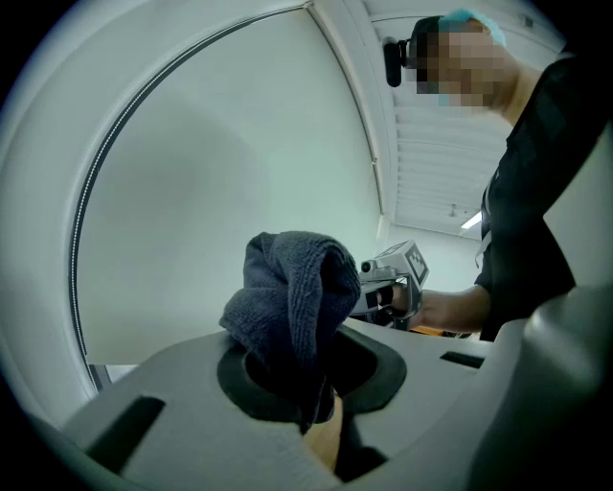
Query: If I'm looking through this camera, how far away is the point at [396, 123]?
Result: around 128.7 cm
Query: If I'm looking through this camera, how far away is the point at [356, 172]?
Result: around 124.8 cm
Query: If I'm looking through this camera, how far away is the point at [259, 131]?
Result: around 39.6 cm
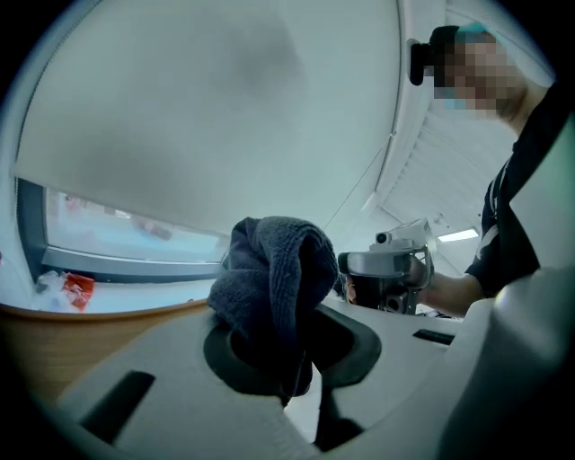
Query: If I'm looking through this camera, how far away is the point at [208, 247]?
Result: around 70.8 cm
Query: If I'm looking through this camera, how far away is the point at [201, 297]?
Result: around 55.1 cm
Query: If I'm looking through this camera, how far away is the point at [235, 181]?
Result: around 38.7 cm
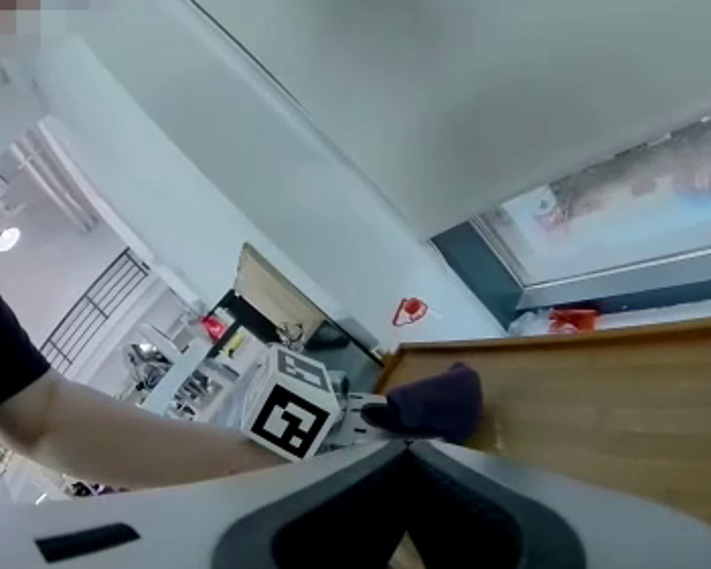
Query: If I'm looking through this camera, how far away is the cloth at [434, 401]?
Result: around 28.7 cm
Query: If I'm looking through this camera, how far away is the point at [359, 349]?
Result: around 55.5 cm
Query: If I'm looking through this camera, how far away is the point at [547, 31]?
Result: around 22.6 cm
